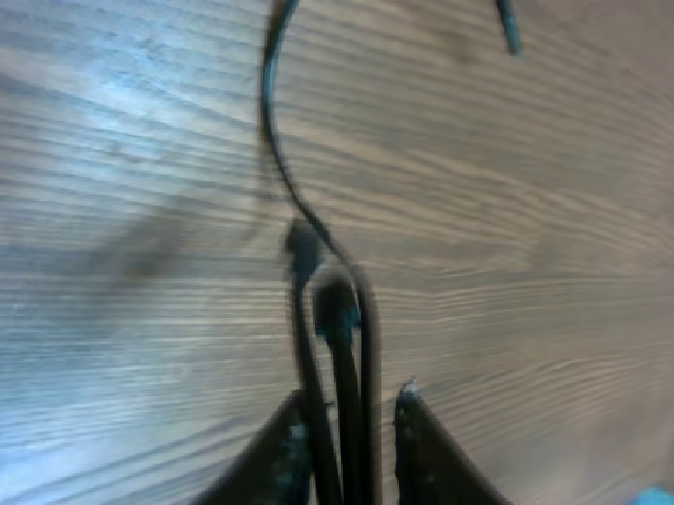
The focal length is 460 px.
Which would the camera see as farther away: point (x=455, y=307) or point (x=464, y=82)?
Point (x=455, y=307).

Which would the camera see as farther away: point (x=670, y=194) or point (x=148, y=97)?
Point (x=670, y=194).

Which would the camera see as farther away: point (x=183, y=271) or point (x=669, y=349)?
Point (x=669, y=349).

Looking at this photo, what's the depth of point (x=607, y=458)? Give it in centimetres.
~57.4 cm.

